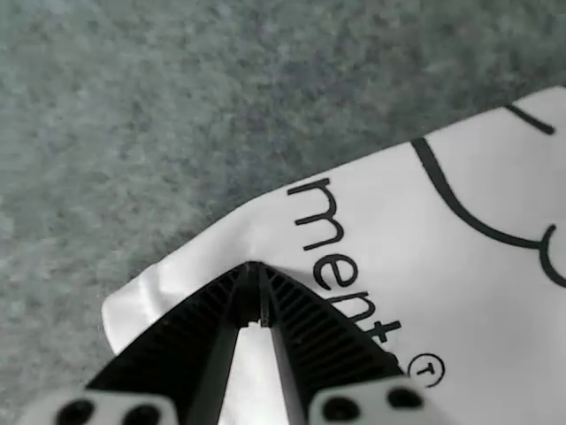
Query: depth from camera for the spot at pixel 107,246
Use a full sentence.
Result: Measured from the camera, the spot at pixel 107,246 is 11.6 cm away.
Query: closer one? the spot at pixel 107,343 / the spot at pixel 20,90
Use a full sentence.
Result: Depth-wise, of the spot at pixel 107,343 and the spot at pixel 20,90, the nearer is the spot at pixel 20,90.
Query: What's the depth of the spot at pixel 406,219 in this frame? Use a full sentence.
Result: Along the camera's viewing axis, the spot at pixel 406,219 is 10.7 cm out.
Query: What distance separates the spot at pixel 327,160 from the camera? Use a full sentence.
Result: The camera sees the spot at pixel 327,160 at a depth of 10.7 cm.
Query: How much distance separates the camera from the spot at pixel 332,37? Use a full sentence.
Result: The spot at pixel 332,37 lies at roughly 9.8 cm from the camera.
